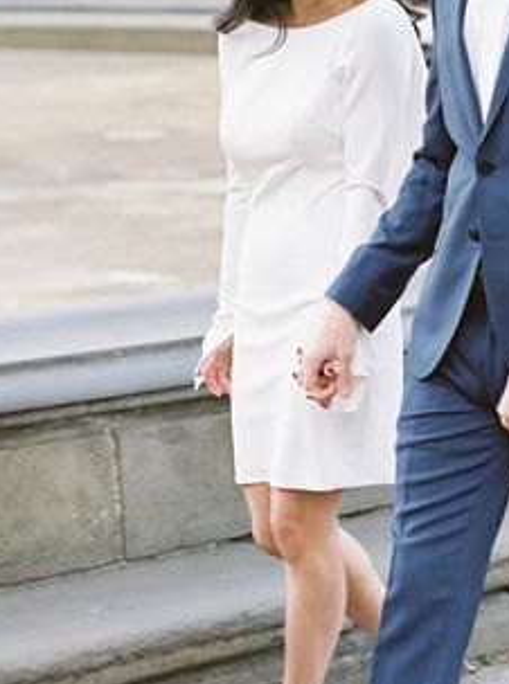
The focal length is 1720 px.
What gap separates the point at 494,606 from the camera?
4.10 metres

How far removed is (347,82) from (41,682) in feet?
4.37

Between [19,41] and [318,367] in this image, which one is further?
[19,41]

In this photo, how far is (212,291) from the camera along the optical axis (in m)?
4.41

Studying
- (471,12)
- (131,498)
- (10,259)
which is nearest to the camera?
(471,12)

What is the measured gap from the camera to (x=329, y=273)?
3187mm

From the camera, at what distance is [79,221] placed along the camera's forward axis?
8623 mm

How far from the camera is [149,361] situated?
12.8 ft

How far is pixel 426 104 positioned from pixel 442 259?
33 cm

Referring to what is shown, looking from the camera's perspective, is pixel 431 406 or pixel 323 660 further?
pixel 323 660

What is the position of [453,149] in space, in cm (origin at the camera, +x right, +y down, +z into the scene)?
(34, -33, 293)

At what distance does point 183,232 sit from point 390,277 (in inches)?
209

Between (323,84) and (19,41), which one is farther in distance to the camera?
(19,41)

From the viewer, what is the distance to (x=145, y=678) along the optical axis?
3.60 m

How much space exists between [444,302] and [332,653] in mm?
970

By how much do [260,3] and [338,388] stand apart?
31.2 inches

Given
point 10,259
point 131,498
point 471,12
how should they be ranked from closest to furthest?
point 471,12, point 131,498, point 10,259

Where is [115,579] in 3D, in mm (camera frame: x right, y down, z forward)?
(-304, 523, 3858)

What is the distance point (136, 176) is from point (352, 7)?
6791mm

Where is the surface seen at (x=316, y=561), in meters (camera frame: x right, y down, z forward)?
(0.12, 0.41, 3.27)

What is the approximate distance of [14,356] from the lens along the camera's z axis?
3754 mm

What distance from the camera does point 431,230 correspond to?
294cm

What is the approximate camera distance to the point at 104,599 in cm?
374
